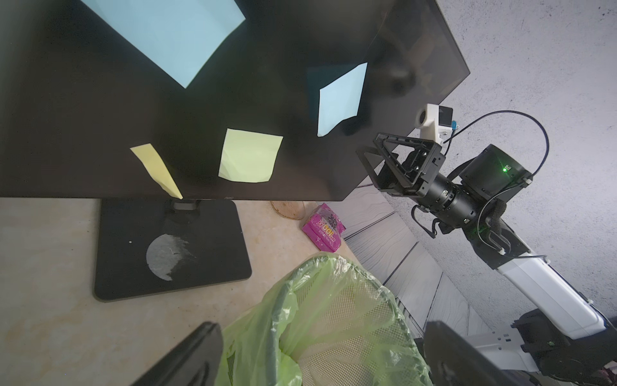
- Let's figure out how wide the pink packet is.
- Around 134 mm
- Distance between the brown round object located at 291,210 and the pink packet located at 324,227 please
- Around 116 mm
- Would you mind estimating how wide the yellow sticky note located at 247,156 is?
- Around 76 mm
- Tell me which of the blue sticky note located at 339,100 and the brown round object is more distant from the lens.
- The brown round object
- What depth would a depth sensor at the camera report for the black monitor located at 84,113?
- Around 183 mm
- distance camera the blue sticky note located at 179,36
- Around 171 mm
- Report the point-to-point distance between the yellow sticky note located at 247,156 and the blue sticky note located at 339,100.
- Around 147 mm
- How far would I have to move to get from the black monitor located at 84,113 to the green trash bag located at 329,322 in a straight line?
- Around 389 mm
